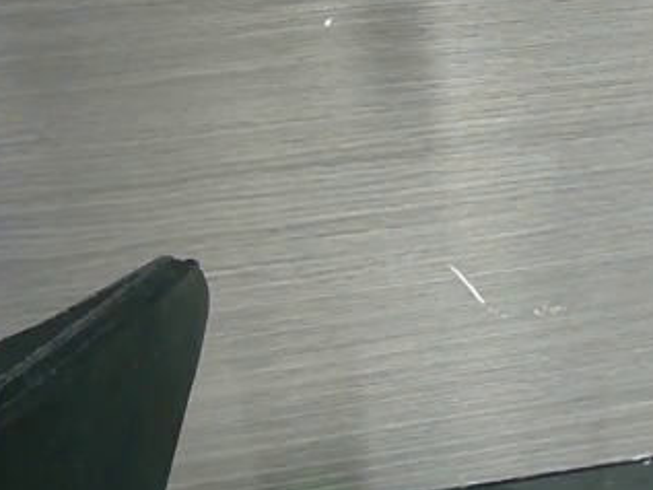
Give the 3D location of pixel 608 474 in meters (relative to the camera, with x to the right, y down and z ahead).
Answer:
(0.135, 0.110, 0.380)

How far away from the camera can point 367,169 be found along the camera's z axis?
1.097 feet

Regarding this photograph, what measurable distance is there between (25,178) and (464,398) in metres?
0.21

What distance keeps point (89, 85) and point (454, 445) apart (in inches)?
8.68

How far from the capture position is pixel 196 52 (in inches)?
12.60

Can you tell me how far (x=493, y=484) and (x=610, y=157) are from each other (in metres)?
0.16

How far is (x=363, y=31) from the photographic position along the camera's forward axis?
31.6 centimetres

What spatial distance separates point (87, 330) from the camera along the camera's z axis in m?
0.11

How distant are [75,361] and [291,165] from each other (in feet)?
0.77

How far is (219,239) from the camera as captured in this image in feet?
1.13

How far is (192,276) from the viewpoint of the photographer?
14.9cm

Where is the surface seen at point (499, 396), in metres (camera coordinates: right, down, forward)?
(0.079, 0.069, 0.367)

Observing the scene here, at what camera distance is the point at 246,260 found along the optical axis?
1.139ft

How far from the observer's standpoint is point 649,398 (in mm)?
368

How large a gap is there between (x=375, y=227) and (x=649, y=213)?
0.12 meters

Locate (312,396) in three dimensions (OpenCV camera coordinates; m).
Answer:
(-0.005, 0.066, 0.367)

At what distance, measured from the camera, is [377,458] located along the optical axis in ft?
1.24

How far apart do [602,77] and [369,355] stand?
15.6cm

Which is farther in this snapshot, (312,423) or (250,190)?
(312,423)

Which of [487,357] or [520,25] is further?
[487,357]
